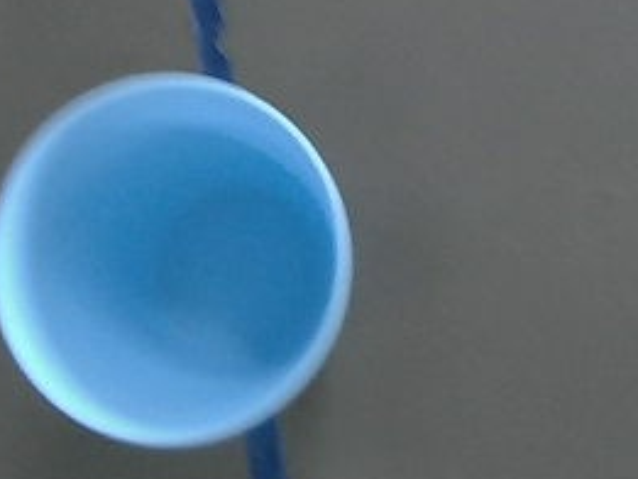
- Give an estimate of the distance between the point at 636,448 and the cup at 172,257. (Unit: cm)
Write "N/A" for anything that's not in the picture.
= 13.9
